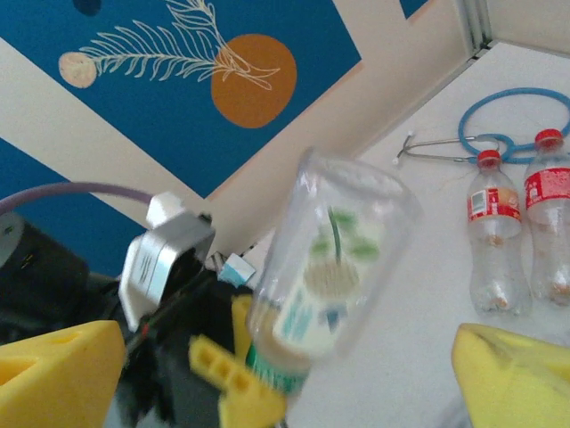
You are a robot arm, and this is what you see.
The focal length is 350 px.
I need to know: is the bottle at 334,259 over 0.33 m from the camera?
No
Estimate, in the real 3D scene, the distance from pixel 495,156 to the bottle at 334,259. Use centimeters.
Around 47.4 cm.
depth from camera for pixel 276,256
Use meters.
The camera is 0.166 m from pixel 276,256.
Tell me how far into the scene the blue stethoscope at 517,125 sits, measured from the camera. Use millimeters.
Looks like 555 mm.
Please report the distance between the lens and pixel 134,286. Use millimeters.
Approximately 198 mm.
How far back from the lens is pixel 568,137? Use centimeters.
Roughly 50.1 cm.
